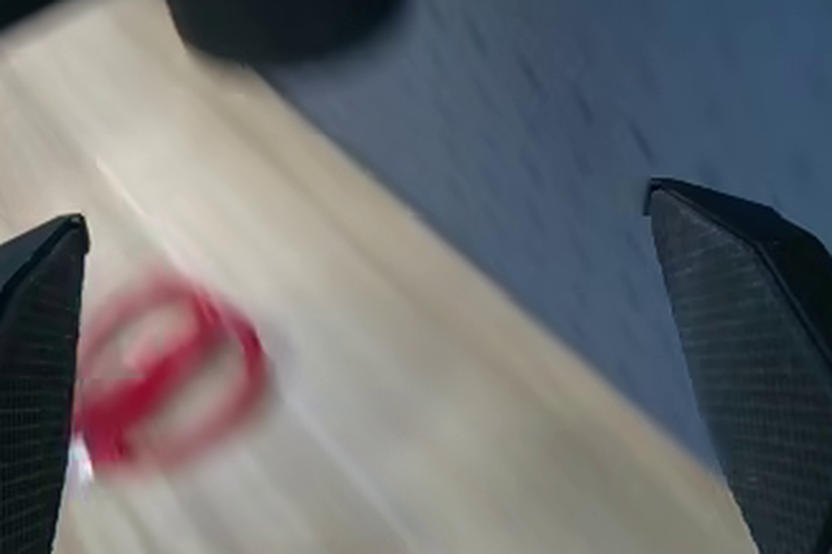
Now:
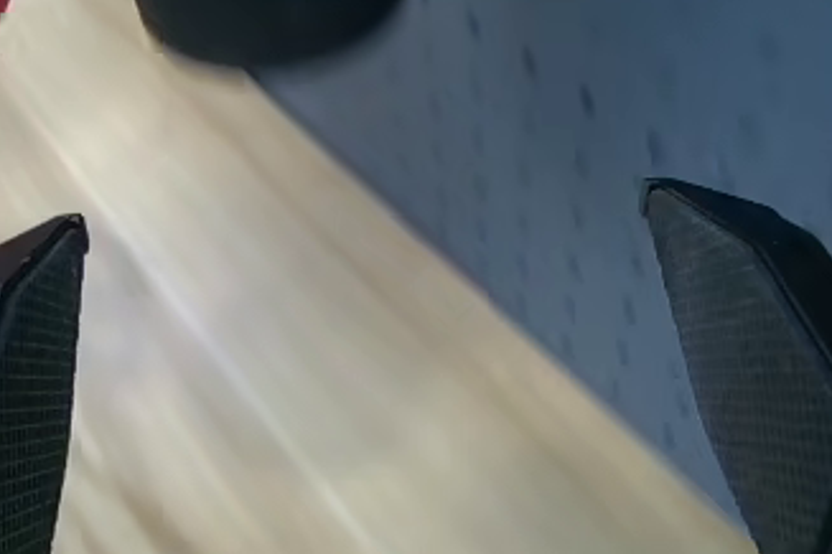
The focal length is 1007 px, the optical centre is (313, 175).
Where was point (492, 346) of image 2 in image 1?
[514, 341]
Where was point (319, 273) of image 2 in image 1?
[349, 276]
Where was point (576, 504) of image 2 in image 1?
[595, 487]
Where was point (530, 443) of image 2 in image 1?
[551, 431]
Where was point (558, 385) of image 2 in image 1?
[577, 376]
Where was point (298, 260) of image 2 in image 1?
[330, 265]
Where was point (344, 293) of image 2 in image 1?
[373, 295]
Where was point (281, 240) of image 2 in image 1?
[313, 246]
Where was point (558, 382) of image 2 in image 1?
[577, 373]
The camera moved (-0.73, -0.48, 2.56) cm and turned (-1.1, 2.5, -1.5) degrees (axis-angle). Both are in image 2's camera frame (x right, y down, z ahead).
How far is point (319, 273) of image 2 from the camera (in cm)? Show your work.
Same point in image 1: (349, 276)
Lens distortion: small
Corrected for the turn = (349, 276) rotated by (1.1, -2.5, 1.5) degrees = (303, 257)
Parallax in x = 303 - 319 = -16 px
Pixels from centre = 303 - 313 = -10 px
Depth = (focal length · move right - pixels from centre · move ahead) / parallax = (1007 · (-0.73) - (-10) · 2.56) / (-16) = (-735.11 - (-25.6)) / (-16) = -709.51 / (-16) = 44.3 cm
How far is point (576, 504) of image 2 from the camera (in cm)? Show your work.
Same point in image 1: (595, 487)
Lens distortion: small
Corrected for the turn = (595, 487) rotated by (1.1, -2.5, 1.5) degrees = (539, 469)
Parallax in x = 539 - 576 = -37 px
Pixels from centre = 539 - 313 = 226 px
Depth = (focal length · move right - pixels from centre · move ahead) / parallax = (1007 · (-0.73) - 226 · 2.56) / (-37) = (-735.11 - 578.56) / (-37) = -1313.67 / (-37) = 35.5 cm
